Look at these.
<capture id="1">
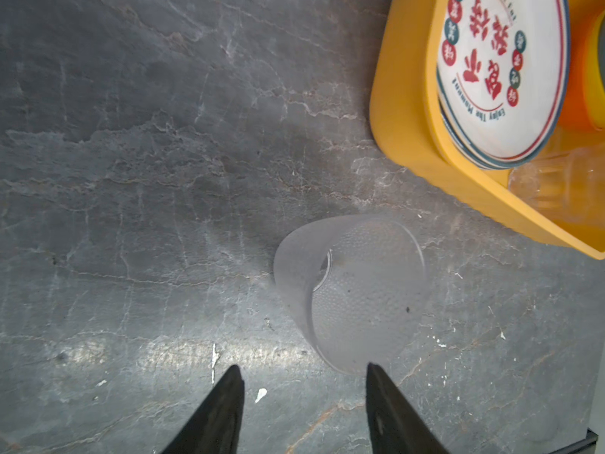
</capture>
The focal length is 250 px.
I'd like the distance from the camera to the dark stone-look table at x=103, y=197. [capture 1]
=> about 13.6 cm
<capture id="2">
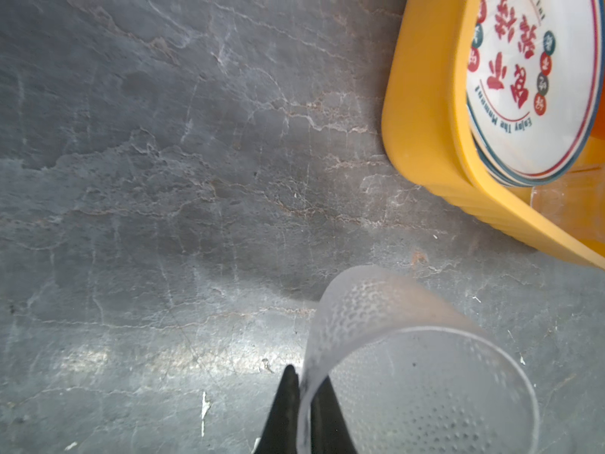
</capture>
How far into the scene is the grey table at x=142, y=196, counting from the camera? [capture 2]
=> about 12.7 cm
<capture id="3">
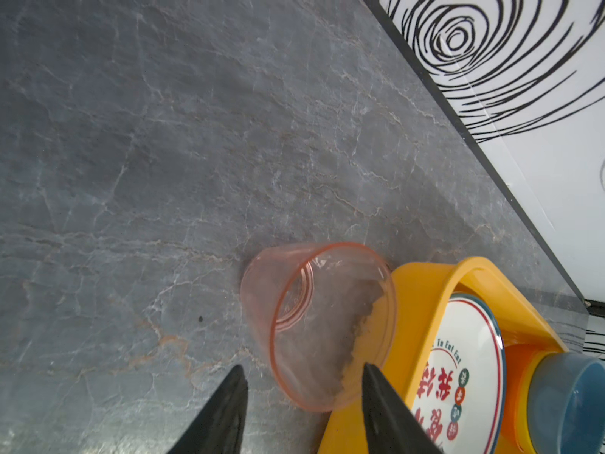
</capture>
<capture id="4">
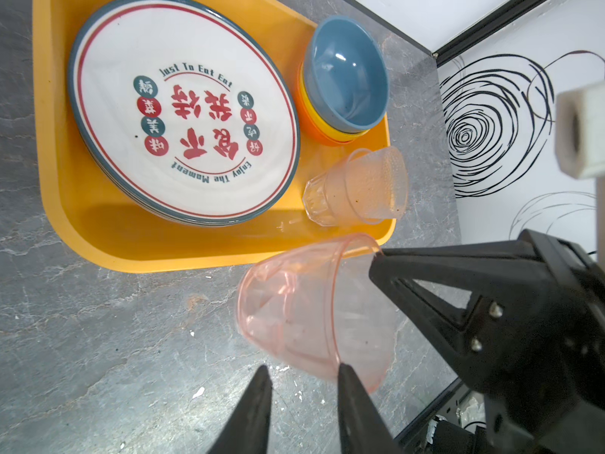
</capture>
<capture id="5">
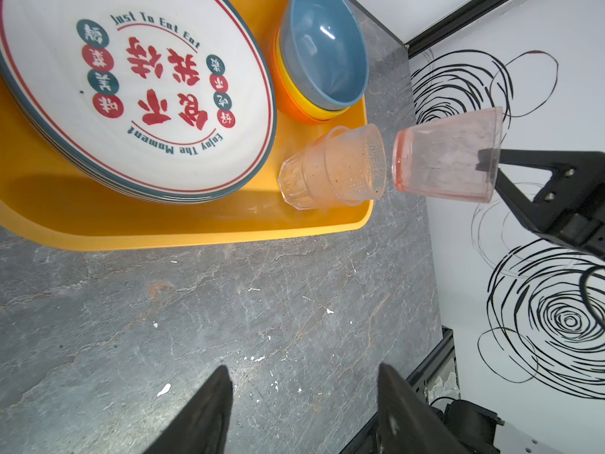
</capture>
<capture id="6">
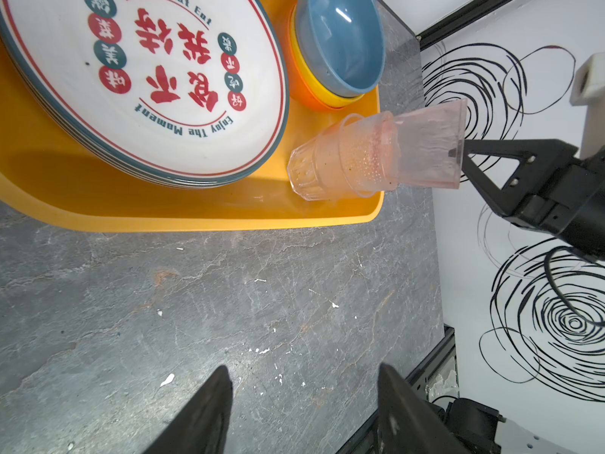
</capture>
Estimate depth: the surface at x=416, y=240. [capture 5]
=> about 59.2 cm
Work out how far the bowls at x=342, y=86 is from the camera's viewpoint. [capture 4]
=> about 32.4 cm
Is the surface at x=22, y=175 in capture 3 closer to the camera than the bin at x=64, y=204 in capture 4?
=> yes
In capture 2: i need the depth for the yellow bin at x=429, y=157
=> about 14.0 cm
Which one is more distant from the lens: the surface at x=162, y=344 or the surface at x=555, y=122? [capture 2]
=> the surface at x=555, y=122
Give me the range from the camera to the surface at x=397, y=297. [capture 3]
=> about 19.9 cm
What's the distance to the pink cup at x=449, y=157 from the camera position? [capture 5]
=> about 21.5 cm
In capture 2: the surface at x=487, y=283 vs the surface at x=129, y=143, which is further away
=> the surface at x=487, y=283
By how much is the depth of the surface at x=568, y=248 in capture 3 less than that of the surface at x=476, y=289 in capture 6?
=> 15.6 cm
